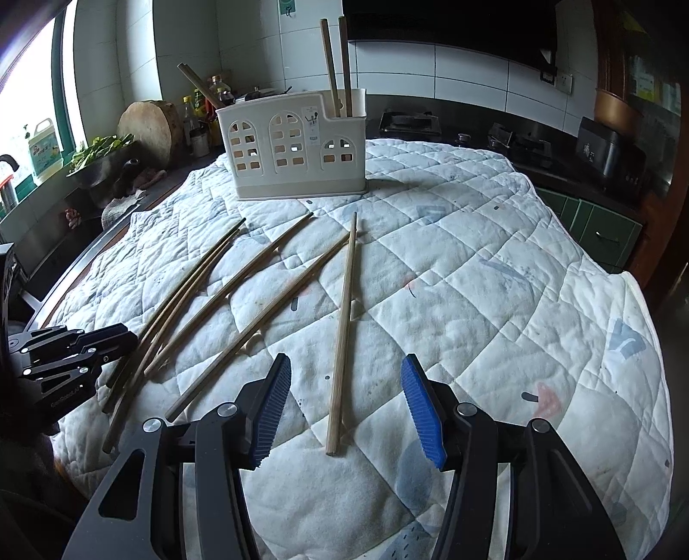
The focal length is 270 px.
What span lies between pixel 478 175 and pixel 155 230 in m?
0.564

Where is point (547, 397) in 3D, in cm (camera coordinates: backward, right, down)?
(-13.0, 13.9, 7.1)

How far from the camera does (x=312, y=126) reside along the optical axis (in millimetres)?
277

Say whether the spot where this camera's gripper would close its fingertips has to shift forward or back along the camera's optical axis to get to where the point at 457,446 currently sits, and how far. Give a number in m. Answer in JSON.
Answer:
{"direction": "back", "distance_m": 0.066}

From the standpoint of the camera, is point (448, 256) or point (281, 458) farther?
point (448, 256)

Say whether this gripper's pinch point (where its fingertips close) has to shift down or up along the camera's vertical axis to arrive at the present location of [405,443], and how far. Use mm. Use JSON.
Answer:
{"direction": "down", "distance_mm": 46}

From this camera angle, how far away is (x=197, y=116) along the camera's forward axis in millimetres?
751

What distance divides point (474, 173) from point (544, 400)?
42.2 centimetres

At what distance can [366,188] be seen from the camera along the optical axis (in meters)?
0.358

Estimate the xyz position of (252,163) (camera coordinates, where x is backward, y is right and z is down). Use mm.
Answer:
(-318, -125, -179)

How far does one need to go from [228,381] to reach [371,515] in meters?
0.121

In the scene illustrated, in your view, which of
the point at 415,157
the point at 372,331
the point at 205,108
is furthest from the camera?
the point at 205,108

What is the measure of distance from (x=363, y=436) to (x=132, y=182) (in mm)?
999

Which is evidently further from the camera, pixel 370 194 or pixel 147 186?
pixel 147 186

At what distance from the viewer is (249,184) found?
1.123ft

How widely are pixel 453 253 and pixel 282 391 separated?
0.689ft

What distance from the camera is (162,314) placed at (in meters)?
0.199

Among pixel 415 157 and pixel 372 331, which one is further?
pixel 415 157

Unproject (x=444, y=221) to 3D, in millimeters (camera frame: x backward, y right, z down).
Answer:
(-289, 119, -85)

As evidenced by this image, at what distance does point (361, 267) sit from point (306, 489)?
0.179 m

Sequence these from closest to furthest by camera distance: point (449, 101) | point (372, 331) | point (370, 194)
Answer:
1. point (372, 331)
2. point (370, 194)
3. point (449, 101)

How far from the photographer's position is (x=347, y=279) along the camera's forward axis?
21.8cm

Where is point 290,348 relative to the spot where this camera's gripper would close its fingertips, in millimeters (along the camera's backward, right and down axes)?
(-49, -37, 1)

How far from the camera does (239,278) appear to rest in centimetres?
22.7

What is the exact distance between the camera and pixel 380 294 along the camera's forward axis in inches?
8.26

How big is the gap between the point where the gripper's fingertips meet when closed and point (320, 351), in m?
0.049

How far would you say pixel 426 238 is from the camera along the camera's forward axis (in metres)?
0.264
